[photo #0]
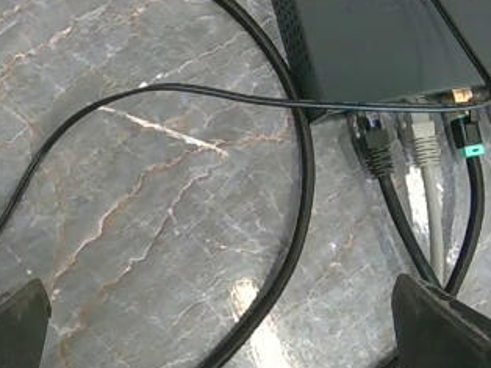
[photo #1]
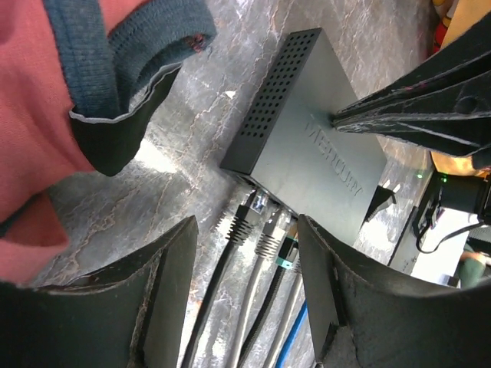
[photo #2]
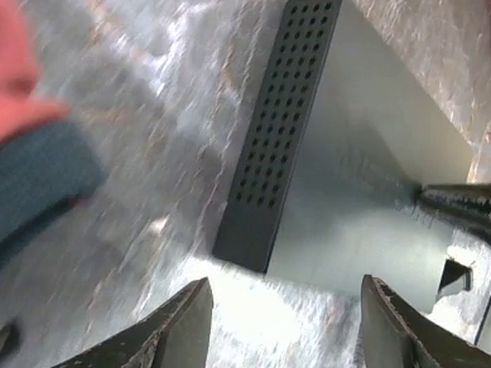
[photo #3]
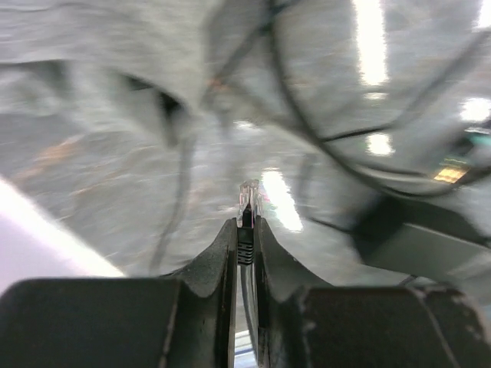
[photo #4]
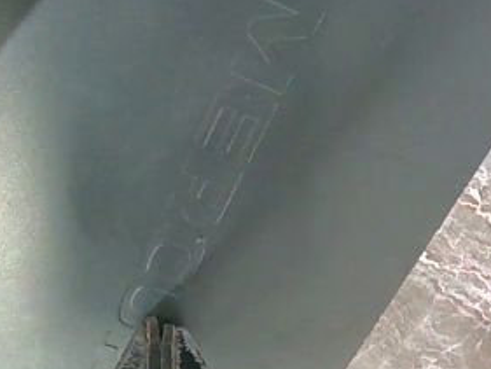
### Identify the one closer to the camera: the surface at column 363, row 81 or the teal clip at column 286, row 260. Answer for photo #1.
the teal clip at column 286, row 260

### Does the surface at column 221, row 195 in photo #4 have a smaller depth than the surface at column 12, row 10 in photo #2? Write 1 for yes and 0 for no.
0

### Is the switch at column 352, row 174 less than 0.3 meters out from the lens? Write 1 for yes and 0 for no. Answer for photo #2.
1

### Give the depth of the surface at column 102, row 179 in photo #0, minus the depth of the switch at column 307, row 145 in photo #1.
0.088 meters

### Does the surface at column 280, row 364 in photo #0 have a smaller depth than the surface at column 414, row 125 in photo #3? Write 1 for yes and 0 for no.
0

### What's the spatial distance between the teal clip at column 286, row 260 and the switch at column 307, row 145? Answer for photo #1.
around 0.083 meters

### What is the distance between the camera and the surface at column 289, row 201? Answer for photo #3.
around 0.244 meters

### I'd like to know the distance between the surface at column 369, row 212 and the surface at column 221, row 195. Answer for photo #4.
around 0.032 meters

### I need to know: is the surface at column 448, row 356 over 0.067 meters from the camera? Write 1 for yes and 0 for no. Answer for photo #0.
1

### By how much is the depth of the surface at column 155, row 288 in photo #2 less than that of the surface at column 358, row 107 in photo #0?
0.132 meters

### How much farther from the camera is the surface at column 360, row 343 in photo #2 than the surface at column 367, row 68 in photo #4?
0.126 meters

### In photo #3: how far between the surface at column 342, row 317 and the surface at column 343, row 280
around 0.341 meters

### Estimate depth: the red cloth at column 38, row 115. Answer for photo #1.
around 0.080 meters

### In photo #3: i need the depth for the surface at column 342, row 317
around 0.031 meters

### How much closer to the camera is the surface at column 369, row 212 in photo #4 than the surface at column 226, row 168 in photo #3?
0.068 meters

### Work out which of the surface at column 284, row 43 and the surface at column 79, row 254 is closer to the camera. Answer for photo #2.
the surface at column 79, row 254

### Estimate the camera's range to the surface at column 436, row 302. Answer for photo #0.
around 0.128 meters

